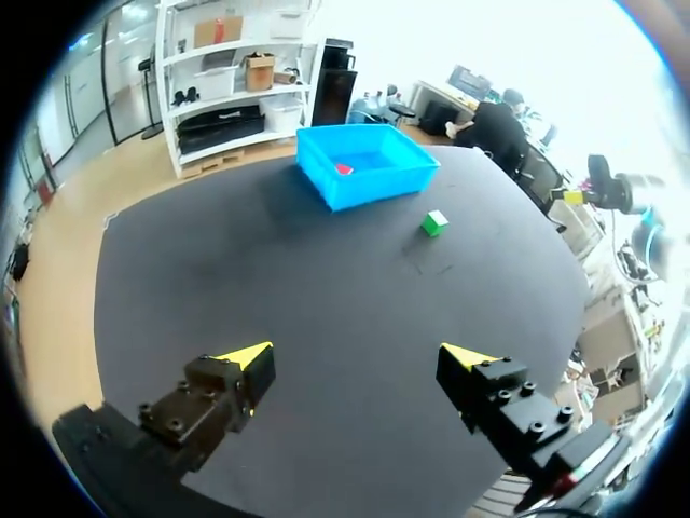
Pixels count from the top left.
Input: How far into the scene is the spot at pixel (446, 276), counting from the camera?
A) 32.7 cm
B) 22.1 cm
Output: A
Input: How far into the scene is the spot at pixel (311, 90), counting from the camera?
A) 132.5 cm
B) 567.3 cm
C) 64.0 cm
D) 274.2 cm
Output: A
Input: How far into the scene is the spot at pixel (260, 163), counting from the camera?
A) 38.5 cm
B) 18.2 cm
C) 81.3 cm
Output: A
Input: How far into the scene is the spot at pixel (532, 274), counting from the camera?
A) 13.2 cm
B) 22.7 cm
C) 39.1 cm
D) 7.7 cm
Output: C
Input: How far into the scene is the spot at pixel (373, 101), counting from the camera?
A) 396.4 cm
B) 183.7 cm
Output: B
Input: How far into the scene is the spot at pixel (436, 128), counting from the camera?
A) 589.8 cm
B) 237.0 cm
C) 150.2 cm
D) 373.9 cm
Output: B
